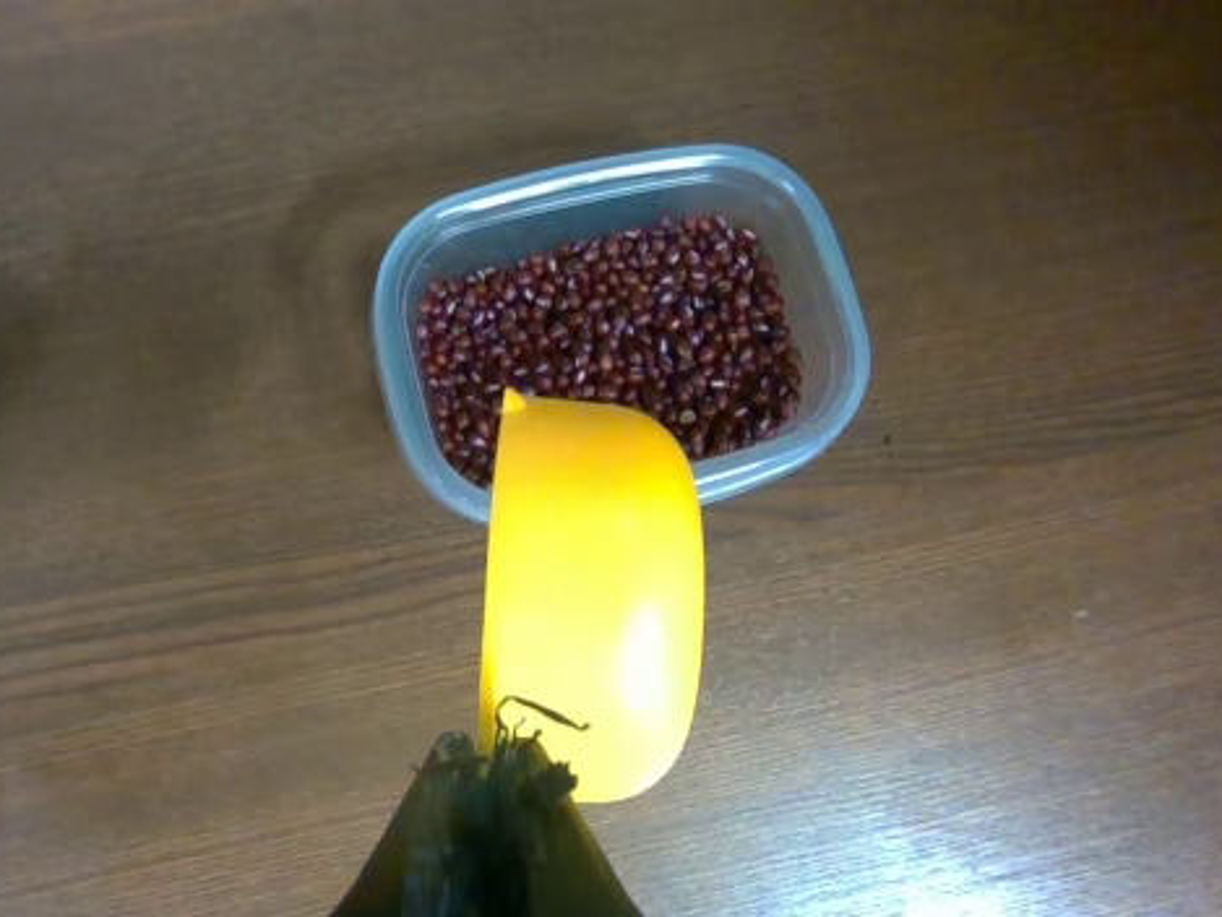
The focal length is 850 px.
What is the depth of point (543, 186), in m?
0.289
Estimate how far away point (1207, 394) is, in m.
0.367
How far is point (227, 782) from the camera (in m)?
0.319
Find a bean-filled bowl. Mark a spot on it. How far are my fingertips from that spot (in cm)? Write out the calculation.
Where the fingertips would meet: pixel (496, 778), depth: about 9.5 cm
Bean-filled bowl: pixel (629, 282), depth: about 31.7 cm
Forward = object depth - fingertip depth = 31.7 - 9.5 = 22.2 cm
Right of the fingertips: about 4.9 cm
Down from the fingertips: about -10.4 cm
Distance = sqrt(forward^2 + right^2 + down^2) = sqrt(22.2^2 + 4.9^2 + (-10.4)^2) = 25.0 cm
